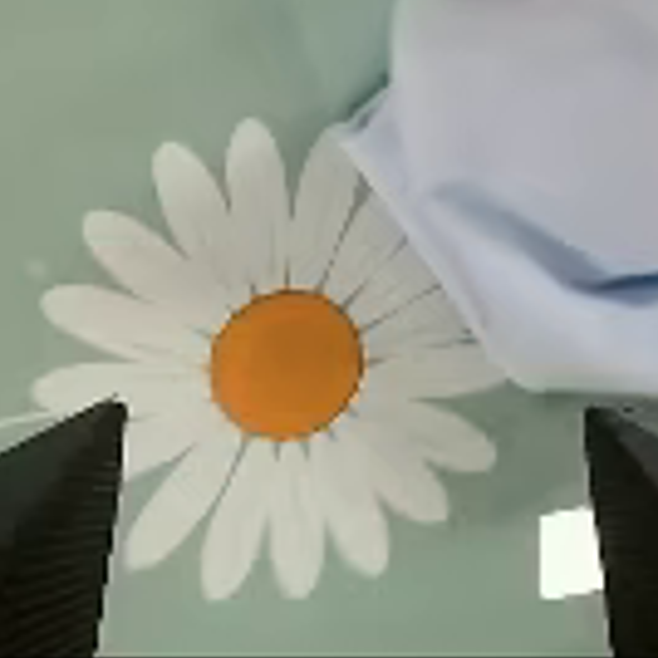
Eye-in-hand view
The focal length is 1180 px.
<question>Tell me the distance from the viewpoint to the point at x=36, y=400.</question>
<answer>Approx. 271 millimetres.</answer>
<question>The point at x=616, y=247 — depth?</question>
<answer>Approx. 292 millimetres.</answer>
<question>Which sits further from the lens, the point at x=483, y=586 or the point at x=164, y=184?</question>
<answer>The point at x=483, y=586.</answer>
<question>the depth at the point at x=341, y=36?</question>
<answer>Approx. 268 millimetres.</answer>
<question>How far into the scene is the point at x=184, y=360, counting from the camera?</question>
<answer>Approx. 277 millimetres.</answer>
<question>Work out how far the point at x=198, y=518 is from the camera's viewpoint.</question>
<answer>Approx. 288 millimetres.</answer>
